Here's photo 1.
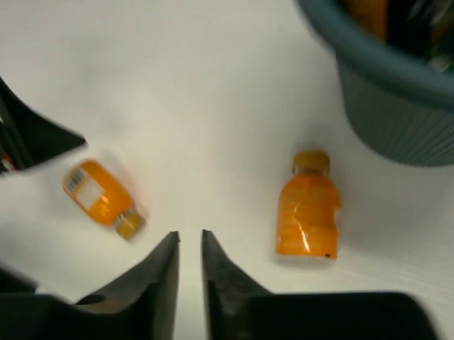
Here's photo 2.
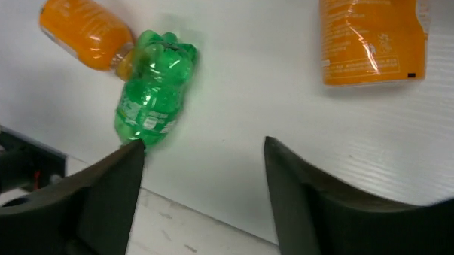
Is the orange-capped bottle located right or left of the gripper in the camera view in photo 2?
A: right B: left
B
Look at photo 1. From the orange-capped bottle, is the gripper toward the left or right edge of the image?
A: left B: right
B
